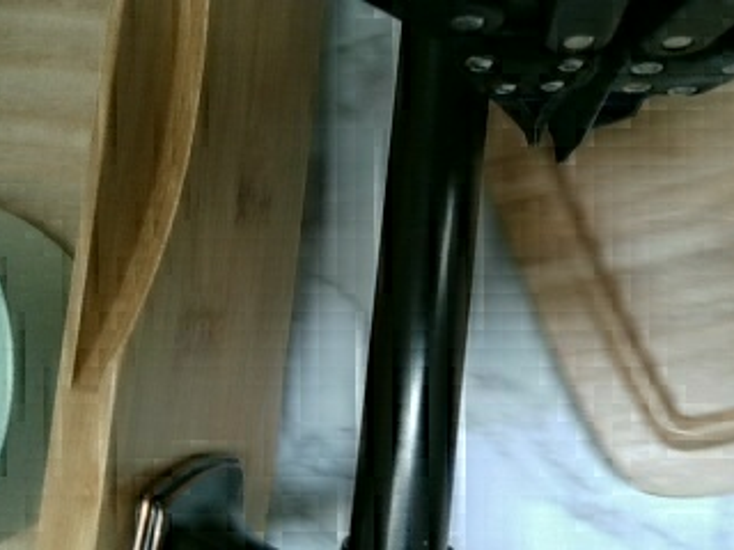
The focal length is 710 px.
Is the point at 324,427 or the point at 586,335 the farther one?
the point at 324,427

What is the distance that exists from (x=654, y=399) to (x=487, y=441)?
0.055 m

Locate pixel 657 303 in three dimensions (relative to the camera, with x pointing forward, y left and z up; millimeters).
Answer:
(212, -89, -9)

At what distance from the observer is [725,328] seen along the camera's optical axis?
0.683ft

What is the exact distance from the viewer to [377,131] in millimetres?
251

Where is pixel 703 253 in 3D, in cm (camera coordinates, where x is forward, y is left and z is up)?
(21.1, -10.3, 0.7)

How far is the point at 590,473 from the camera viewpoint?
8.86 inches

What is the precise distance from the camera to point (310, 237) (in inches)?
9.94

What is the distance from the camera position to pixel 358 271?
0.248 m

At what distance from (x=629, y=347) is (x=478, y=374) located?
50 millimetres

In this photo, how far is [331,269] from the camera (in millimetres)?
250

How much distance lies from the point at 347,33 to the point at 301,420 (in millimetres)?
137

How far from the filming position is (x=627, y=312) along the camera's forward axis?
214mm

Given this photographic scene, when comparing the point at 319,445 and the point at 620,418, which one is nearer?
the point at 620,418

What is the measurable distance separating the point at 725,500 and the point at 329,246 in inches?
6.06

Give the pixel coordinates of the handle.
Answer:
(420, 310)

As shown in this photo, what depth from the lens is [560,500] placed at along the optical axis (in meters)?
0.227
